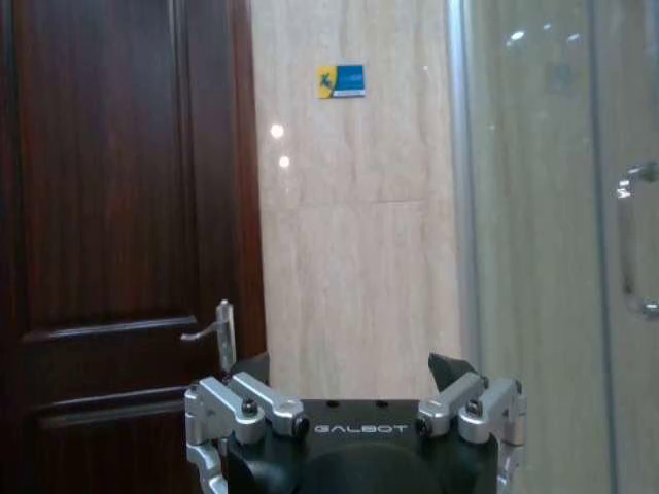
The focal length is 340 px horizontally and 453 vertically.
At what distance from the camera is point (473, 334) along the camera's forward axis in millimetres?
834

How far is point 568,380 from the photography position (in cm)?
57.6

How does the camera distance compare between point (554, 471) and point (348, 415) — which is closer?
point (348, 415)

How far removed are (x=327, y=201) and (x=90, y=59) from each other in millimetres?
700

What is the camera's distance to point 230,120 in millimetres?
831

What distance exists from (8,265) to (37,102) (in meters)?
0.33

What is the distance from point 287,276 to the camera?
0.84m

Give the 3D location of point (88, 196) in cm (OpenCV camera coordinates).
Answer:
(-66.2, -10.7, 89.2)

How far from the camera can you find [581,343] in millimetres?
549

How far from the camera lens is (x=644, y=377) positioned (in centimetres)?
46.1

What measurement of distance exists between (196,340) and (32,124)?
0.62 meters

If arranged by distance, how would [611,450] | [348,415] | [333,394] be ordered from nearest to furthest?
[348,415]
[611,450]
[333,394]

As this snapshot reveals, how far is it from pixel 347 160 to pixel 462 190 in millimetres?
302

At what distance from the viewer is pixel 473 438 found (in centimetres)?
12.9

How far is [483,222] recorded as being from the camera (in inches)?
33.02

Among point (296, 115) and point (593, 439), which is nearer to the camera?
point (593, 439)

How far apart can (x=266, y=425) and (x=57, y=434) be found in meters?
1.06

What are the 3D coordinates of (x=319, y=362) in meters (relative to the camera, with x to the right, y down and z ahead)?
(-0.036, 0.213, 0.838)

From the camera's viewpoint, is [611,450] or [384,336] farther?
[384,336]

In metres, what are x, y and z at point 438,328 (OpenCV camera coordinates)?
(0.270, 0.155, 0.867)

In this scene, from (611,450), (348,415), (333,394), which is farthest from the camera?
(333,394)

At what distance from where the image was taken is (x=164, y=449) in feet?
2.92

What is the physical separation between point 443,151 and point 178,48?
742 mm
